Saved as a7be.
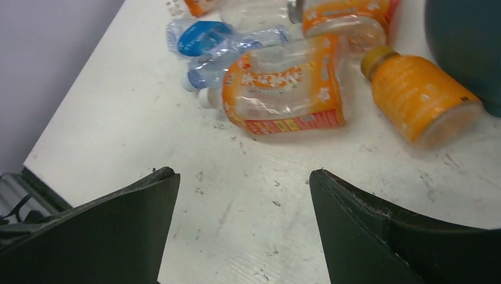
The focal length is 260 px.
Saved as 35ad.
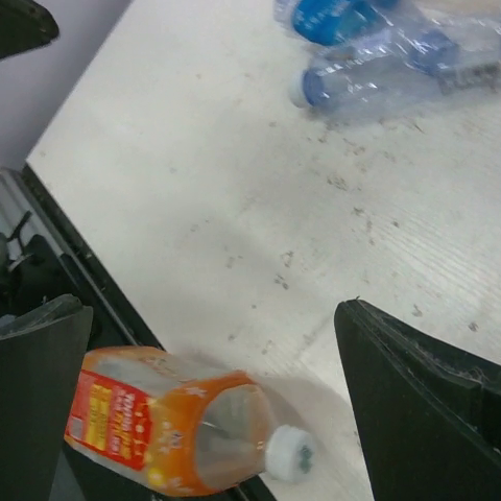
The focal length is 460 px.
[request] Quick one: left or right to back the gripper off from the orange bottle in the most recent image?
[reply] Right
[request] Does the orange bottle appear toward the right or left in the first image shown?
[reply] Right
